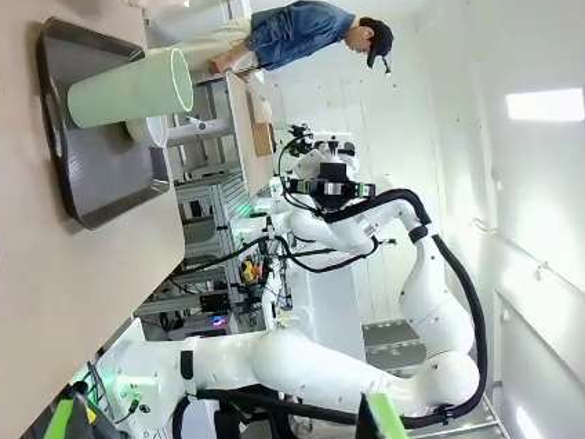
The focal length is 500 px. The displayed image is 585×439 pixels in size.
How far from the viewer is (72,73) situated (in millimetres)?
646

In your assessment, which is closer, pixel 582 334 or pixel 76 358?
pixel 76 358

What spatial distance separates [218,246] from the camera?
7.926 feet

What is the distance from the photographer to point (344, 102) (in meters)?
5.011

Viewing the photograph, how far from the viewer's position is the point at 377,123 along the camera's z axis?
16.620 feet

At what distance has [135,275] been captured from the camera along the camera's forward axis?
2.603 feet

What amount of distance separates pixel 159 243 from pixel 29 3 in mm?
516

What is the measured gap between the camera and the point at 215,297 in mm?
2444

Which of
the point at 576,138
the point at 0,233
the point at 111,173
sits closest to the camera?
the point at 0,233

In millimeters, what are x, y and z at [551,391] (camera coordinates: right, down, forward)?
(1814, 1148, 3013)

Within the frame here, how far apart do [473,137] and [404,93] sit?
990 mm

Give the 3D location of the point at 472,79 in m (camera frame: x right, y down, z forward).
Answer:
(1.559, -1.224, 4.048)

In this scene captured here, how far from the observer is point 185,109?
63.3 cm

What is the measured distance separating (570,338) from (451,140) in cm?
251.2

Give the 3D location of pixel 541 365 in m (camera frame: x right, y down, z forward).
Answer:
(1.800, 1.003, 3.181)

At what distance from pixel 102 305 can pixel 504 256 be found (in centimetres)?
368.8

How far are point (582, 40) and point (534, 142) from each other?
91.9 cm

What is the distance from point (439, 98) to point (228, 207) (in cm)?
308.9

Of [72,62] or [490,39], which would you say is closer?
[72,62]

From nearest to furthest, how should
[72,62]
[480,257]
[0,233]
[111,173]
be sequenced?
[0,233], [72,62], [111,173], [480,257]

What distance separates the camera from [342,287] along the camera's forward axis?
2.792 metres

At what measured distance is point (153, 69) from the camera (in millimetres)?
598
